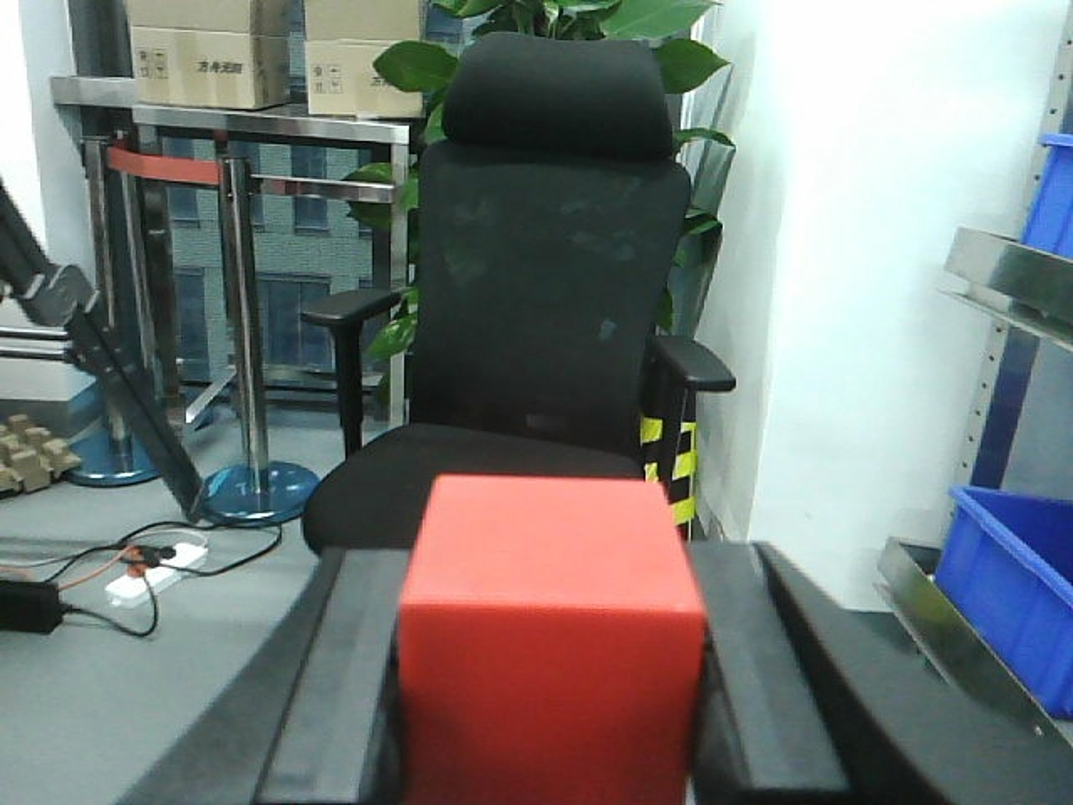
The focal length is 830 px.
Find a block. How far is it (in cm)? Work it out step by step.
Pixel: (552, 629)
Edge pixels: (396, 639), (704, 639)
Apparent span = 704 - 396 = 308 px
Real span ≈ 3.0 cm
Distance = focal length × real span / apparent span = 830 × 3.0 / 308 = 8.1 cm
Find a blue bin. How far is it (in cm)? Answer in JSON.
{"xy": [1006, 572], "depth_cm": 117.1}
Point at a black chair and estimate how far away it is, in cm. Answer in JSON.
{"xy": [545, 285], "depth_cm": 147.3}
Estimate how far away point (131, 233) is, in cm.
221.2
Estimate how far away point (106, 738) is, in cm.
135.6
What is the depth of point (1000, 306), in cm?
118.9
